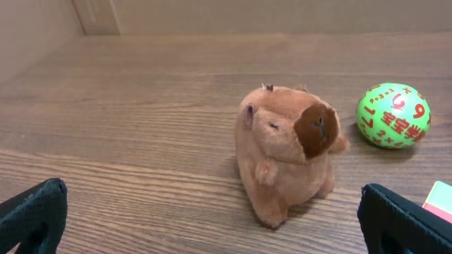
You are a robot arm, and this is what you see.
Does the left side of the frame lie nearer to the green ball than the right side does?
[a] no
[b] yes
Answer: [a]
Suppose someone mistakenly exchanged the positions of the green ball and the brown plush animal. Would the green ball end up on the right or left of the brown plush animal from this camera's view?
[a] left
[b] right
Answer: [a]
